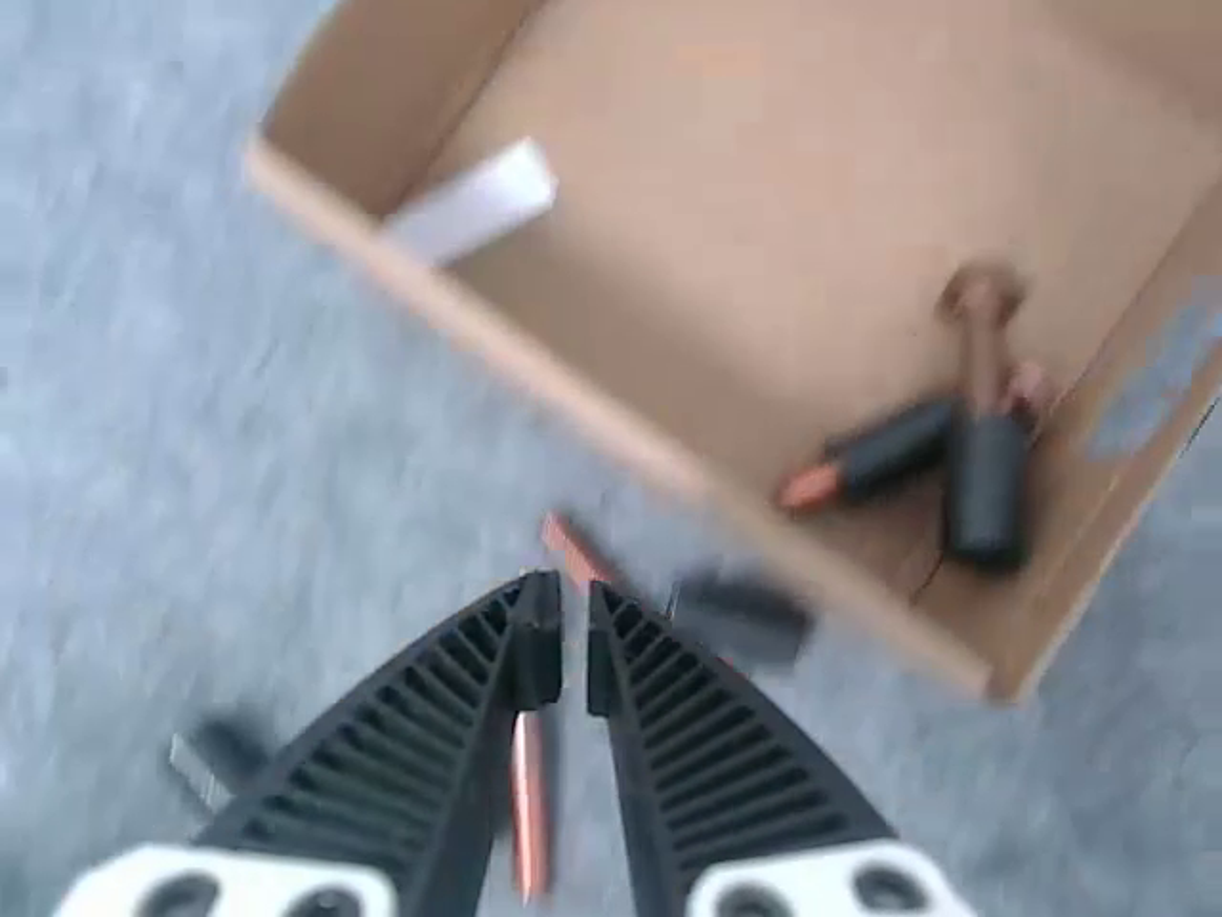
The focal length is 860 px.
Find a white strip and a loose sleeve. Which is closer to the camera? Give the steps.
White strip: pixel (476, 203), depth ~ 24.3 cm
Loose sleeve: pixel (737, 618), depth ~ 21.6 cm
Compare the depths: 21.6 < 24.3
Closer: loose sleeve
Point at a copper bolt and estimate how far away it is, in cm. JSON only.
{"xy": [524, 803], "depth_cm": 21.8}
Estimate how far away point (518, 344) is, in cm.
17.3
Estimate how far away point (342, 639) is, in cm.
23.2
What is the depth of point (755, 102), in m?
0.247
